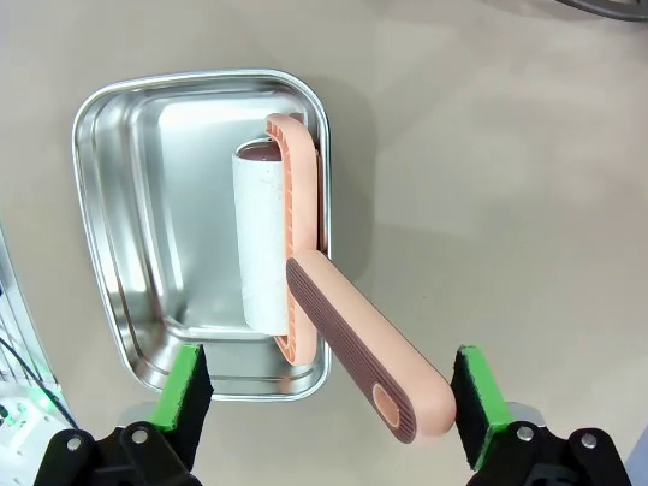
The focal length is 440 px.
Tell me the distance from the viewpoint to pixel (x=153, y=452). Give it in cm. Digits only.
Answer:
8.3
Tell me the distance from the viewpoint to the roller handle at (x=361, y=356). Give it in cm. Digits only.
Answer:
14.1
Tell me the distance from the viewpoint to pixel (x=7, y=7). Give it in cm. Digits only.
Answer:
20.2
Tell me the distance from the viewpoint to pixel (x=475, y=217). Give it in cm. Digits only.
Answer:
26.0
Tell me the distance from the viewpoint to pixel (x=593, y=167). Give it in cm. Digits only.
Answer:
24.4
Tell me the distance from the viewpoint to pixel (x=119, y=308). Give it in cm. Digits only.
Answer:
23.2
